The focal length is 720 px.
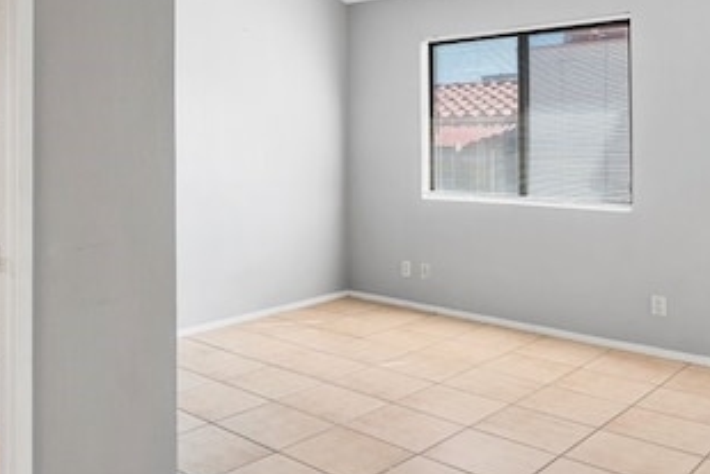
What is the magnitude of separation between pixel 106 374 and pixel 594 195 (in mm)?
3676

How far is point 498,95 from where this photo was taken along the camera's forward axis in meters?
5.36

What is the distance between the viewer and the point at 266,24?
16.9 feet

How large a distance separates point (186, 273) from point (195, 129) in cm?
97

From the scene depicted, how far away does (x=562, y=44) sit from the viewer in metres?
5.03

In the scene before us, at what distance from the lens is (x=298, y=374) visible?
4.17 meters

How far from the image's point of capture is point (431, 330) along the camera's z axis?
518 cm

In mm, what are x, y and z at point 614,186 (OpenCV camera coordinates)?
(1631, -349, 4922)

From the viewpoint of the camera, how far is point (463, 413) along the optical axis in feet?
12.2

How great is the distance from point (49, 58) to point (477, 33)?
381cm

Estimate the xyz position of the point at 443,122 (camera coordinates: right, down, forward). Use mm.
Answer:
(658, -896, 5645)

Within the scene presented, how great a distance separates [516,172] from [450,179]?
0.53 metres

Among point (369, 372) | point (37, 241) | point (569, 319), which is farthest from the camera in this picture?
point (569, 319)

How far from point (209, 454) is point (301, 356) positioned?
1456mm

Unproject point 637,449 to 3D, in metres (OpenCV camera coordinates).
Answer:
(1.16, 0.87, 3.40)

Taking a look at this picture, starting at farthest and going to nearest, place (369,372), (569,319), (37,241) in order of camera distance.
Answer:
(569,319)
(369,372)
(37,241)

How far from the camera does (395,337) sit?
4968 mm

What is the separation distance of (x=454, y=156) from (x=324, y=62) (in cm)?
125

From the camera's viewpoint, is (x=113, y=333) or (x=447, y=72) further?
(x=447, y=72)

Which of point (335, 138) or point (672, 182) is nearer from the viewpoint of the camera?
point (672, 182)

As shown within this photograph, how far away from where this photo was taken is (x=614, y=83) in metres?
4.84

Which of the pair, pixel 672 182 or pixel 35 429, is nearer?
pixel 35 429

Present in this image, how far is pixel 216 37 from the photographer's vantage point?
4.79m
